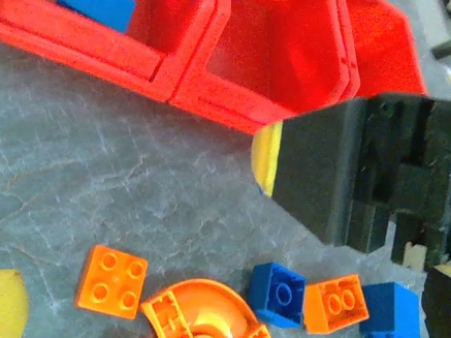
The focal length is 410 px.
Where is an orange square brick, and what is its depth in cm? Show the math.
Location: (110, 280)
Opposite edges: (82, 273), (141, 291)
Apparent span = sqrt((141 - 82)^2 + (291 - 273)^2) = 62 px
True span: about 3.3 cm
Depth = focal length * true span / apparent span = 410 * 3.3 / 62 = 21.8 cm
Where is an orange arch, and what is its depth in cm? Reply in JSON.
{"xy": [202, 313], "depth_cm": 23.4}
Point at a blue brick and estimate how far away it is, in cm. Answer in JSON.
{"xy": [279, 294], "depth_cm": 26.9}
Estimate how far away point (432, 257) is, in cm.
13.7
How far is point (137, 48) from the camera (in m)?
0.239
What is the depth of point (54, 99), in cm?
24.4
